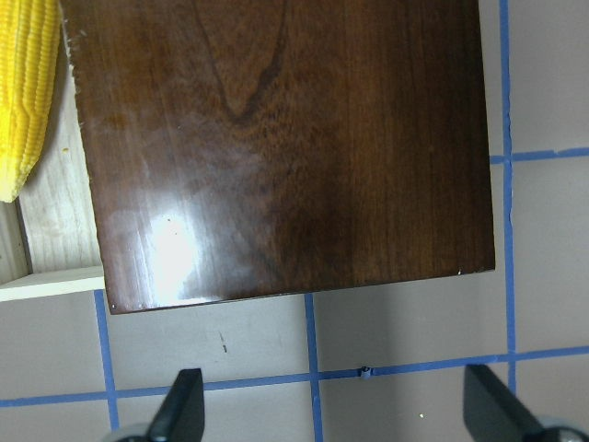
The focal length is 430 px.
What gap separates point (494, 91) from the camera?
491 millimetres

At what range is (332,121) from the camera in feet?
0.889

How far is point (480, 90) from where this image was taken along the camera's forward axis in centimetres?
27.2

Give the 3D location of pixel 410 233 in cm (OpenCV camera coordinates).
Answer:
(7.5, 0.7, 28.0)

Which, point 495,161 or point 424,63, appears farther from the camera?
point 495,161

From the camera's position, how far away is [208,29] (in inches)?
10.34

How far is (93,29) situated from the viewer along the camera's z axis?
0.259m

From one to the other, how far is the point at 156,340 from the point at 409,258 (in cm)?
33.8

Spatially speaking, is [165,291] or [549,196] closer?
[165,291]

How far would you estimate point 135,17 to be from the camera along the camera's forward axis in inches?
10.24

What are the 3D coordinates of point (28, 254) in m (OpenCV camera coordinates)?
(-0.303, 0.036, 0.480)

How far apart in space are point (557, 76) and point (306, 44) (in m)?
0.377

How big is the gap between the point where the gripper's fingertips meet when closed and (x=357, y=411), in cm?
40.2

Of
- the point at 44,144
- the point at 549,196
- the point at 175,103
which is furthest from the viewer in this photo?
the point at 549,196

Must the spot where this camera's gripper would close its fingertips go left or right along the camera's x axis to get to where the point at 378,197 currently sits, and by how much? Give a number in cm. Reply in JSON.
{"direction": "right", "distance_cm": 4.1}

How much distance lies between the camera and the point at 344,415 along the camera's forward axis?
0.518 metres

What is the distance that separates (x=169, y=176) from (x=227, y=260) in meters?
0.065

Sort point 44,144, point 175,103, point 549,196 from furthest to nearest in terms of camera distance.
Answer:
point 549,196
point 44,144
point 175,103

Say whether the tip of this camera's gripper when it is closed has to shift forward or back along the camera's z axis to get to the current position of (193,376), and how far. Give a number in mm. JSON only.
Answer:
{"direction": "back", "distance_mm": 23}

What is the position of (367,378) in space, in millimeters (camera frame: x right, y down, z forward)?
(85, 187, 514)

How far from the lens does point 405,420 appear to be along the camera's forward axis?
0.523 metres

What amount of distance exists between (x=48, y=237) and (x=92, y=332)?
12.0 cm

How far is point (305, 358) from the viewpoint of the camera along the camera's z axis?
0.506m

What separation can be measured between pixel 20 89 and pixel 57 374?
0.316 m

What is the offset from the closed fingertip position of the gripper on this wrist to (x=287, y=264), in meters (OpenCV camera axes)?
(-0.019, -0.030, 0.119)

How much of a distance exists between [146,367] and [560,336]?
50.3 cm

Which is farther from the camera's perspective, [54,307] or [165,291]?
[54,307]
